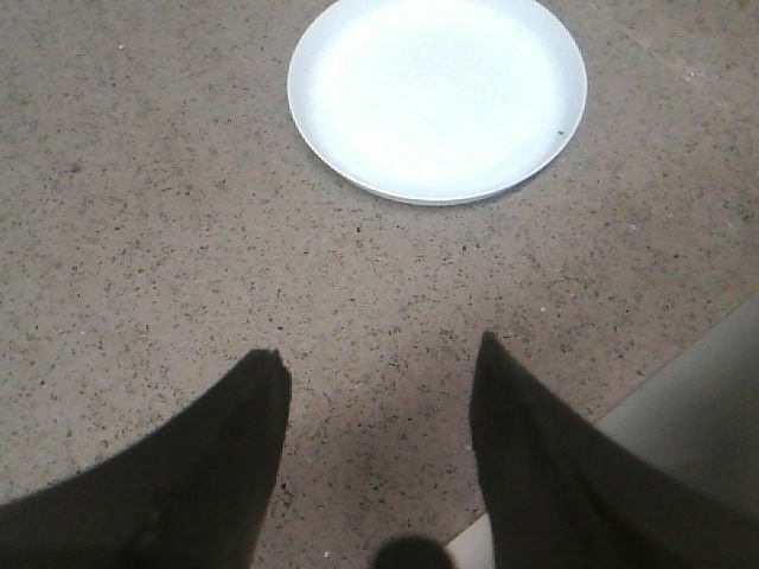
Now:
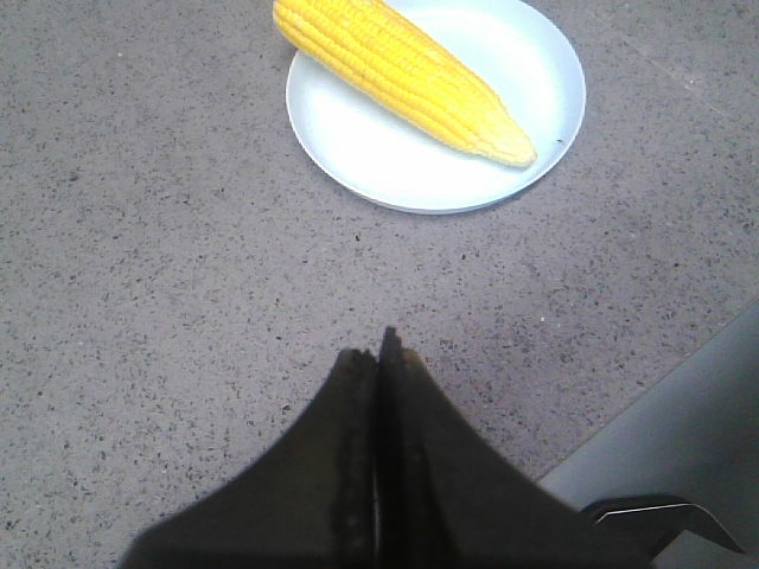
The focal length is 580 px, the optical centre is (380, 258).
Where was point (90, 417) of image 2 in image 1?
[92, 406]
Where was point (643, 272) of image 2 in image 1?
[643, 262]
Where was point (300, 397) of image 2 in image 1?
[302, 387]
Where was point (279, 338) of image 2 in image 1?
[280, 328]
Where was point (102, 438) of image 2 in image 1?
[104, 426]
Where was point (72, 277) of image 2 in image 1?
[74, 268]
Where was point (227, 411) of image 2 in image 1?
hidden
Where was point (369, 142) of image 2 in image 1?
[370, 134]
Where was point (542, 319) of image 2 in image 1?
[542, 309]
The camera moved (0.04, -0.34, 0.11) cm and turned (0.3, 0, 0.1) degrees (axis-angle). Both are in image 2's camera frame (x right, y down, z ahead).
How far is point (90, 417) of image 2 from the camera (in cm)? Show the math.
Match in image 1: (92, 406)
Lens distortion: small
With the camera's turn undone = (92, 406) rotated by (-0.3, 0, -0.1) degrees = (92, 410)
Shift in y = 410 − 417 = -7 px, too small to triangulate
Depth by eye ≈ 29.5 cm
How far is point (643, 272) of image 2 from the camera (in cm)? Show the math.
Match in image 1: (643, 262)
Lens distortion: small
With the camera's turn undone = (643, 262) rotated by (-0.3, 0, -0.1) degrees = (643, 265)
Shift in y = 265 − 272 = -7 px, too small to triangulate
Depth by eye ≈ 31.9 cm
